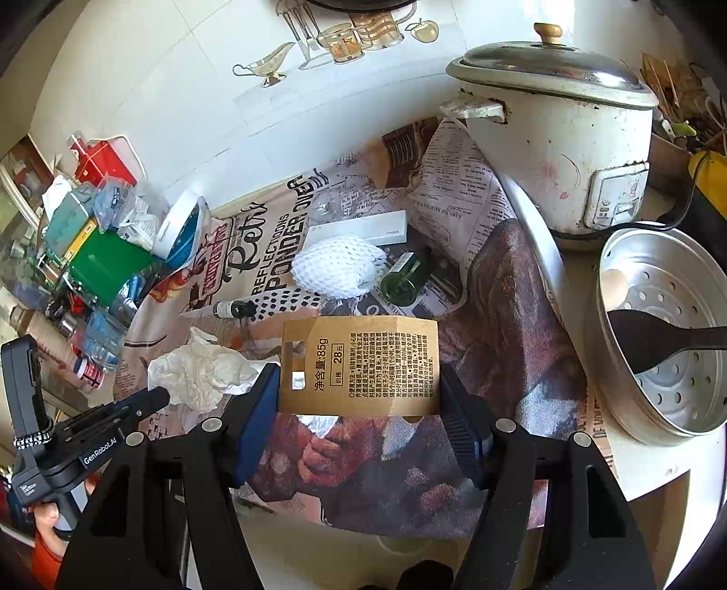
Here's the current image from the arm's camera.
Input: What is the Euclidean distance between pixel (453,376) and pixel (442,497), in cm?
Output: 15.3cm
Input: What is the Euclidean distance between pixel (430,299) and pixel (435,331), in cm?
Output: 19.1cm
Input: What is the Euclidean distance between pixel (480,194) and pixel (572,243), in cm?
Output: 11.6cm
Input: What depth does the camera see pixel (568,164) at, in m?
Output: 0.168m
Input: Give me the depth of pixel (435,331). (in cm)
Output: 11.3cm
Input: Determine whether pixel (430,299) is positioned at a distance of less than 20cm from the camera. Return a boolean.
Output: False
